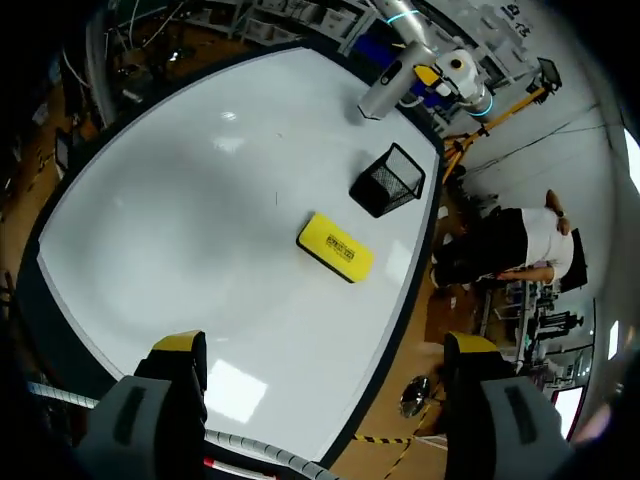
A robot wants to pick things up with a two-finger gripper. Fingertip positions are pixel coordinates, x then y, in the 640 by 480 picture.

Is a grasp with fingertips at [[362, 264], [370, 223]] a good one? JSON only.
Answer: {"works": false, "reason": "finger_hits_object"}

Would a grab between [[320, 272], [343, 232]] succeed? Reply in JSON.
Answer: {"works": true}

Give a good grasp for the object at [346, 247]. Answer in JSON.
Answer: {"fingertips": [[300, 263], [340, 226]]}

